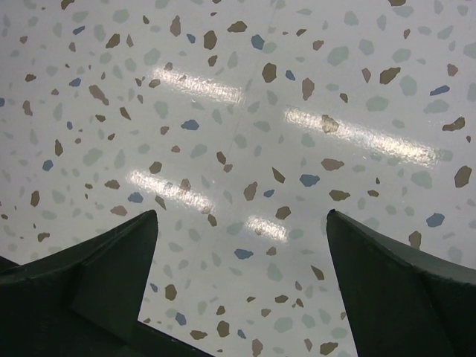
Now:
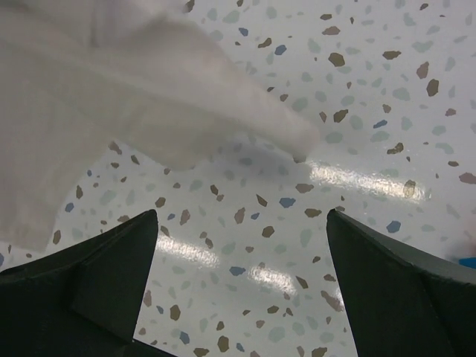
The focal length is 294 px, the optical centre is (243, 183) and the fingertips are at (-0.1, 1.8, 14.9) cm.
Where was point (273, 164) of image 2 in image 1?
[296, 132]
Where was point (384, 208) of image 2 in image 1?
[428, 197]
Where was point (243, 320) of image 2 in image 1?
[247, 307]
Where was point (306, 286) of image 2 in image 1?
[322, 277]
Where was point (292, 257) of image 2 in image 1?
[309, 244]
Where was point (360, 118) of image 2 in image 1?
[414, 80]
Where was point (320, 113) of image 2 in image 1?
[363, 69]
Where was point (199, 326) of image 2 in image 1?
[197, 308]
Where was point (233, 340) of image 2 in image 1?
[235, 326]
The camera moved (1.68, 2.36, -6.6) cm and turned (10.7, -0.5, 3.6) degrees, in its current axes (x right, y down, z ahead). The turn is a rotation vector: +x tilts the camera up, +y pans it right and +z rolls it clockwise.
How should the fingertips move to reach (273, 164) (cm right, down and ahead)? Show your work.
In image 1: (296, 132)
Lens distortion: small
Corrected for the turn = (296, 132) rotated by (-10.7, 0.5, -3.6) degrees = (296, 184)
Disparity in x = 296 − 273 = 23 px
Pixels from centre = 296 − 243 = 53 px
Depth = (focal length × move right − pixels from centre × move ahead) ÷ disparity = (294 × 1.68 − 53 × (-6.6)) ÷ 23 = (493.92 − (-349.8)) ÷ 23 = 843.72 ÷ 23 = 36.7 cm
Right of the camera ≈ 3.6 cm
Down from the camera ≈ -2.3 cm
From the fingertips = (right, down, depth) − fingertips = (3.6, -2.3, 36.7) − (-0.1, 1.8, 14.9) = (3.7, -4.1, 21.8) cm
Between the fingers? no
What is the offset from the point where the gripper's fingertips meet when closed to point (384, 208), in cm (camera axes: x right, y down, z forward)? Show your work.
In image 1: (428, 197)
Lens distortion: small
Corrected for the turn = (428, 197) rotated by (-10.7, 0.5, -3.6) degrees = (438, 241)
Disparity in x = 438 − 384 = 54 px
Pixels from centre = 438 − 243 = 195 px
Depth = (focal length × move right − pixels from centre × move ahead) ÷ disparity = (294 × 1.68 − 195 × (-6.6)) ÷ 54 = (493.92 − (-1287)) ÷ 54 = 1780.92 ÷ 54 = 33.0 cm
Right of the camera ≈ 16.0 cm
Down from the camera ≈ 2.9 cm
From the fingertips = (right, down, depth) − fingertips = (16.0, 2.9, 33.0) − (-0.1, 1.8, 14.9) = (16.1, 1.1, 18.1) cm
Between the fingers? no
